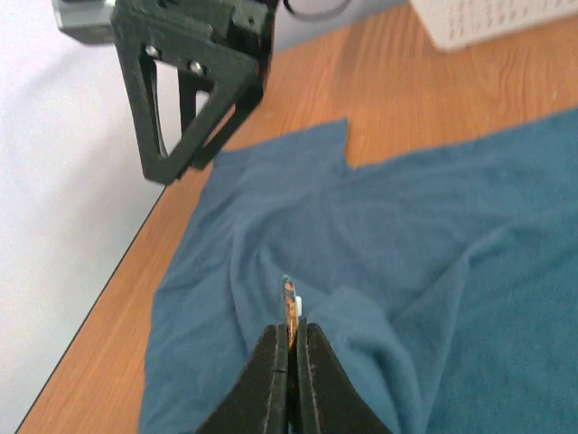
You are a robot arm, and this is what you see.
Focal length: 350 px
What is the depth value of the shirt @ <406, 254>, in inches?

9.4 in.

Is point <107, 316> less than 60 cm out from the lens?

Yes.

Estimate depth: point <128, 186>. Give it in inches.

18.5 in.

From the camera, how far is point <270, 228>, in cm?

31.9 cm.

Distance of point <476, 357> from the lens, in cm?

17.9 cm.

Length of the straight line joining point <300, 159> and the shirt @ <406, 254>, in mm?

170 mm.

